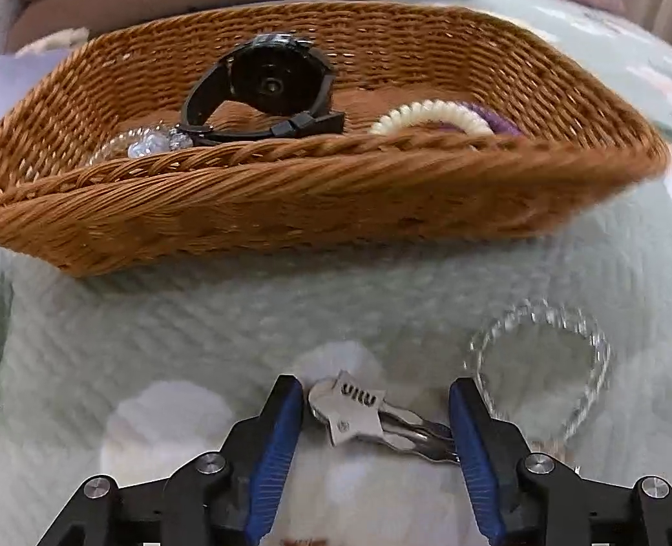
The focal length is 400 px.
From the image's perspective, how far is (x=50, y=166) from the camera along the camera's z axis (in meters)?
0.153

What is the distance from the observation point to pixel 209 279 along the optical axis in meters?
0.151

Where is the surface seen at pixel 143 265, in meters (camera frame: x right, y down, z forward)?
(-0.082, -0.003, 0.155)

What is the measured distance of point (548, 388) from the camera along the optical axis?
0.120m

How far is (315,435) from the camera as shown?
0.113 metres

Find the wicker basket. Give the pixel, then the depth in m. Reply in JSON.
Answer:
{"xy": [285, 223], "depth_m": 0.135}

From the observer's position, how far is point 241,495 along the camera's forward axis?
0.237 ft

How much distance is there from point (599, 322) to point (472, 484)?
0.319ft

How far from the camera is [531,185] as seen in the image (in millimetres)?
109

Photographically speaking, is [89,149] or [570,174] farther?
[89,149]

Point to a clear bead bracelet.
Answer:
(540, 359)

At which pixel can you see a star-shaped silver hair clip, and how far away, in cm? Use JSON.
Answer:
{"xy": [372, 417], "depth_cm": 11.2}

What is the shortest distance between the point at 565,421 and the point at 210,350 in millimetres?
124

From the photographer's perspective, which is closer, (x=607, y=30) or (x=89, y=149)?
(x=89, y=149)

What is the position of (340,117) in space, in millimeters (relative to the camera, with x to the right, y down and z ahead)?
(1, -64, 156)

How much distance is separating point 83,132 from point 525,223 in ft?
0.755

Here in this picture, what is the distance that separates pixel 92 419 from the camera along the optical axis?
112mm

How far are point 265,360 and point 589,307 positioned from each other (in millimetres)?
130

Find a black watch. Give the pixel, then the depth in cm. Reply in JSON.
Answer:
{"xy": [265, 91], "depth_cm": 17.1}

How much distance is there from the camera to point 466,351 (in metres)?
0.131

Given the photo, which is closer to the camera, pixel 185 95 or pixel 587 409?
pixel 587 409
